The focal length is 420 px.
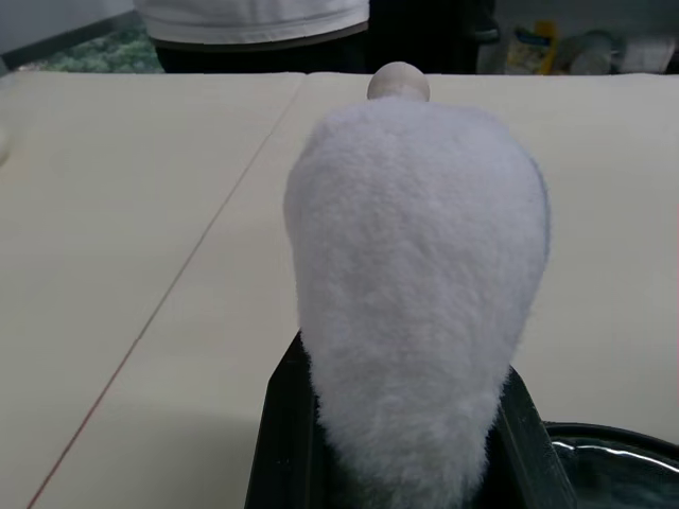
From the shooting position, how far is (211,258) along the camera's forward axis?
0.827 ft

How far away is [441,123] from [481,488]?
0.053 meters

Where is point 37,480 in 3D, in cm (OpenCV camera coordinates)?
(-12.0, 9.0, 16.4)

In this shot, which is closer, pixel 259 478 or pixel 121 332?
pixel 259 478

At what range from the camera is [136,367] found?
200mm

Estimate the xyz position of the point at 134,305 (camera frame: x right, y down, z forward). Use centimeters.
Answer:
(-11.3, 2.7, 22.9)

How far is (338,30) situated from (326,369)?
723mm

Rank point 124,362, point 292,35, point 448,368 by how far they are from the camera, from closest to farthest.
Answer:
point 448,368 → point 124,362 → point 292,35

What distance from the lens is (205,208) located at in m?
0.293

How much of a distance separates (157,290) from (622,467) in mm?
225

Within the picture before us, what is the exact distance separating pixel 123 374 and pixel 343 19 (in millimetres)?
648

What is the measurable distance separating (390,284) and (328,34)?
716 millimetres

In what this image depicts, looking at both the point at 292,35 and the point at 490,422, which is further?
the point at 292,35

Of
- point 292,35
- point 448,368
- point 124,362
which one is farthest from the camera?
point 292,35

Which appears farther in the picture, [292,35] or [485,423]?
[292,35]

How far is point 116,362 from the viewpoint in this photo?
203 mm

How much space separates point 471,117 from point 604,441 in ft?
0.404

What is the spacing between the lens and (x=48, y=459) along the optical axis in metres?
0.170

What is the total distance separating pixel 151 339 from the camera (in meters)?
0.211

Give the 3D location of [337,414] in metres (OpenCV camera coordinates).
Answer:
(0.000, 0.022, 0.057)

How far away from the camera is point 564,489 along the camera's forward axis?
2.17 inches

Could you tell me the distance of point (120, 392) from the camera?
7.50 inches

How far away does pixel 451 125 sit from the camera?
0.061m
